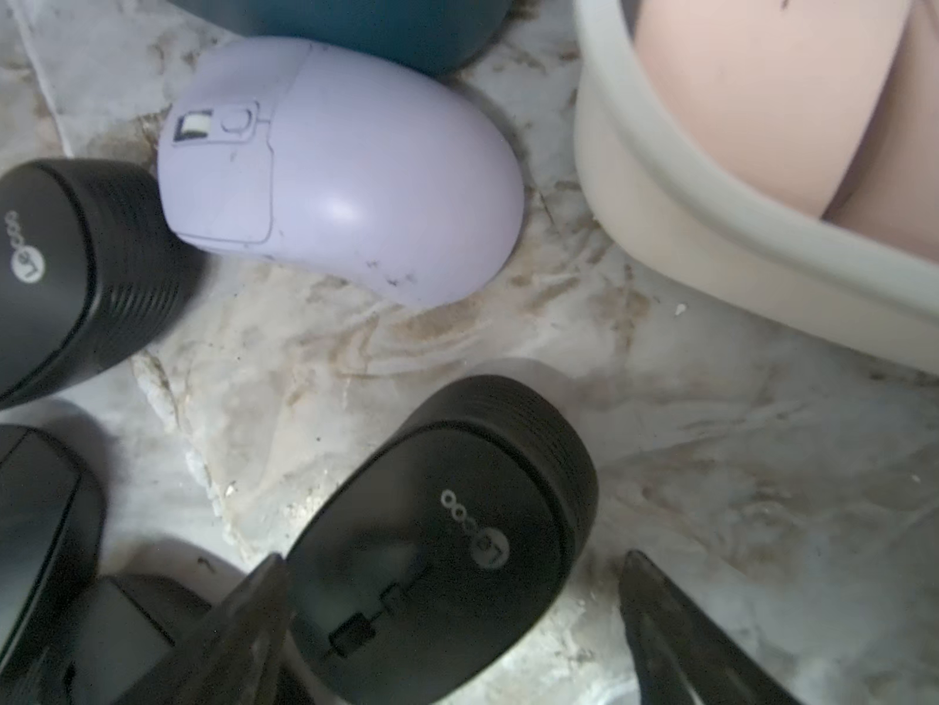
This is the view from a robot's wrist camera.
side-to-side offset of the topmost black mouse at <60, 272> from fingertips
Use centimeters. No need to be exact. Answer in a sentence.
Relative to the jaws, the side-to-side position of the topmost black mouse at <60, 272> is 11 centimeters left.
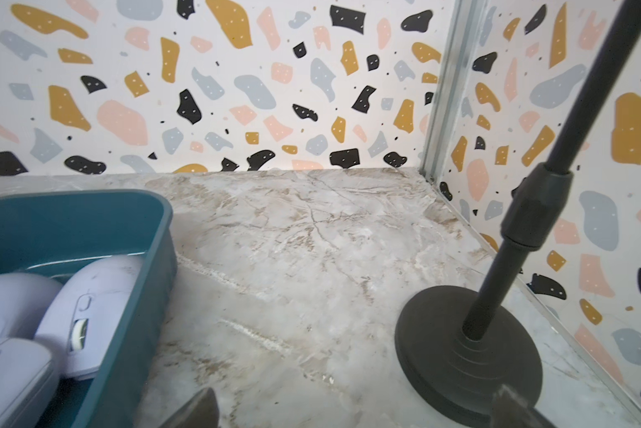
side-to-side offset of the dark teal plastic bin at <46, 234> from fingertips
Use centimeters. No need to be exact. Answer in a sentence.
Relative to the jaws, the side-to-side position of the dark teal plastic bin at <46, 234> is 27 centimeters left.
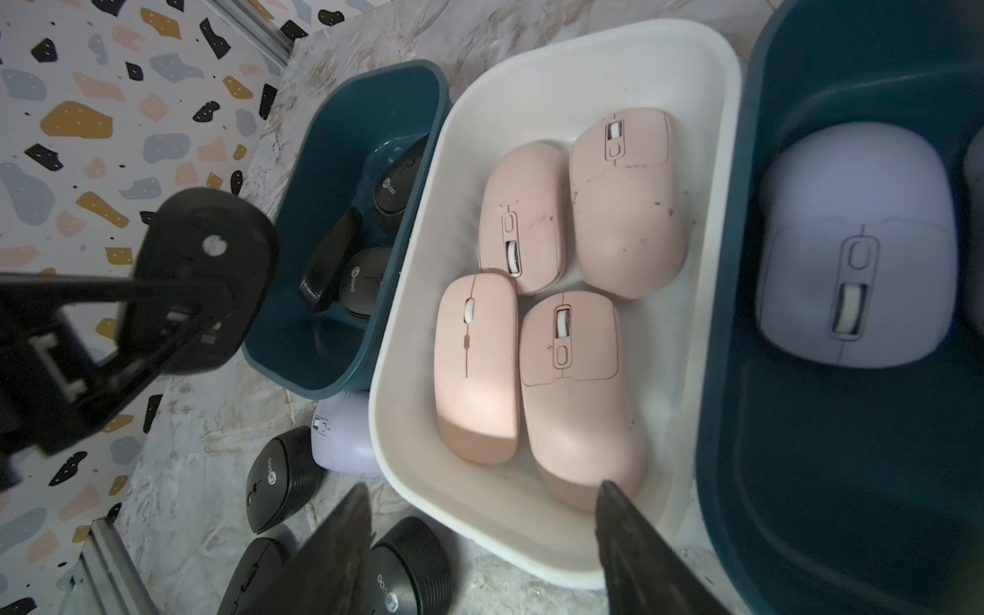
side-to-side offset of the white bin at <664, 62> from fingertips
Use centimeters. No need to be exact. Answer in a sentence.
Relative to the jaws, the side-to-side position of the white bin at <664, 62> is 9 centimeters right.
